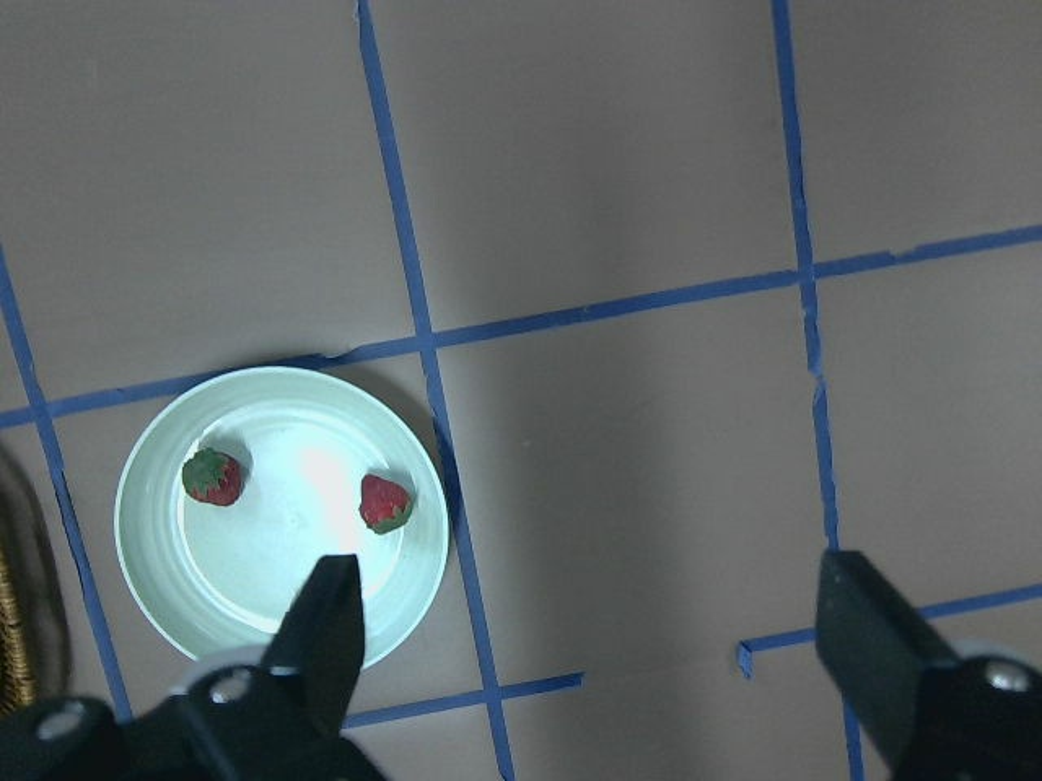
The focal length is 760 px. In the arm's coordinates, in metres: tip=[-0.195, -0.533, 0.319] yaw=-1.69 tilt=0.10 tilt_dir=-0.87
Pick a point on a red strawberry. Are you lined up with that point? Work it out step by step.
Red strawberry: pixel (212, 475)
Going straight down, the gripper lands at: (530, 381)
Gap right in the picture ≈ -0.188 m
Gap up in the picture ≈ -0.048 m
Picture right, in the arm's axes = (cos(yaw), sin(yaw)) = (cos(-1.69), sin(-1.69)) = (-0.119, -0.993)
Picture up, in the arm's axes = (-sin(yaw), cos(yaw)) = (0.993, -0.119)
Move = gap right * picture right + gap up * picture up = -0.188 * (-0.119, -0.993) + (-0.048) * (0.993, -0.119) = (-0.025, 0.192) m
Target = tip + move = (-0.195, -0.533) + (-0.025, 0.192) = (-0.220, -0.341) m
Length of the move = sqrt((-0.025)^2 + 0.192^2) = 0.194 m
Lined up (within 0.02 m)? 0.194 >= 0.02, so no
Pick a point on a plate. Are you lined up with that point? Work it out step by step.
Plate: pixel (215, 576)
Going straight down, the gripper lands at: (530, 381)
Gap right in the picture ≈ -0.199 m
Gap up in the picture ≈ -0.119 m
Picture right, in the arm's axes = (cos(yaw), sin(yaw)) = (cos(-1.69), sin(-1.69)) = (-0.119, -0.993)
Picture up, in the arm's axes = (-sin(yaw), cos(yaw)) = (0.993, -0.119)
Move = gap right * picture right + gap up * picture up = -0.199 * (-0.119, -0.993) + (-0.119) * (0.993, -0.119) = (-0.094, 0.212) m
Target = tip + move = (-0.195, -0.533) + (-0.094, 0.212) = (-0.289, -0.321) m
Length of the move = sqrt((-0.094)^2 + 0.212^2) = 0.232 m
Lined up (within 0.02 m)? 0.232 >= 0.02, so no
